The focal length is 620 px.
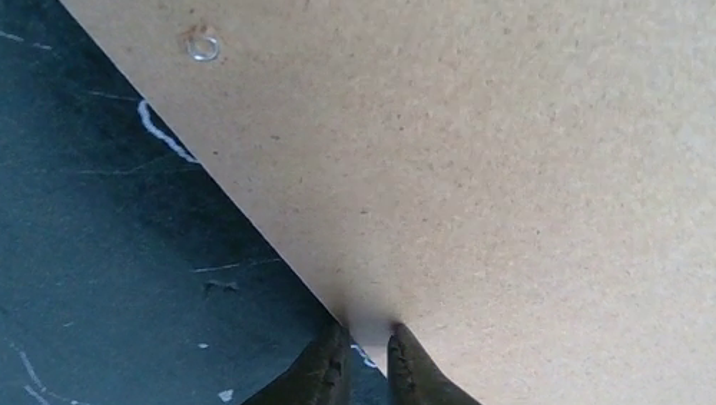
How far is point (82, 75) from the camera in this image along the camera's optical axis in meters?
0.087

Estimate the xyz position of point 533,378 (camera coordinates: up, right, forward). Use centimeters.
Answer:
(-5.0, 4.9, 16.9)

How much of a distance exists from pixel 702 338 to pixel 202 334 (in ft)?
0.425

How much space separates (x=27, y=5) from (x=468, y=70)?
63 millimetres

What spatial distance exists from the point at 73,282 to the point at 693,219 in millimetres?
125

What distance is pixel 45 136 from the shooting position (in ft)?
0.298

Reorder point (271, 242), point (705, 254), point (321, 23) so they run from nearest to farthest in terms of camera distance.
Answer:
1. point (321, 23)
2. point (271, 242)
3. point (705, 254)

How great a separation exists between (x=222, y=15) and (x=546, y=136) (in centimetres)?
6.0

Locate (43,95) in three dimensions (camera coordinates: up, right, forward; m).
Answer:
(0.014, -0.043, 0.087)

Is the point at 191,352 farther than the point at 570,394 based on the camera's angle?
No

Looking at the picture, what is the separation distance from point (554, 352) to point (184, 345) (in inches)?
3.75

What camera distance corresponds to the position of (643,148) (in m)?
0.117

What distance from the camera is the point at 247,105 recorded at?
0.099 meters

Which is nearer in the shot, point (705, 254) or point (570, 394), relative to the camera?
point (705, 254)

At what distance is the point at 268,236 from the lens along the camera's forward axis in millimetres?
117

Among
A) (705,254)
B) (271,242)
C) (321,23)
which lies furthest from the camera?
(705,254)

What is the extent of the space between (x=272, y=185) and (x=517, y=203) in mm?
49

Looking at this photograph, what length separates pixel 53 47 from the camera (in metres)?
0.083

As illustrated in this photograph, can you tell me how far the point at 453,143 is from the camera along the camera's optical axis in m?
0.112

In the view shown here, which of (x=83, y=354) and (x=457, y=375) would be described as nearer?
(x=83, y=354)

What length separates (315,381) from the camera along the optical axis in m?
0.100

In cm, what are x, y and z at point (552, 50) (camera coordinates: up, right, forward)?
(2.5, 3.2, 10.2)

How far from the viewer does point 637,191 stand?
12.4 cm
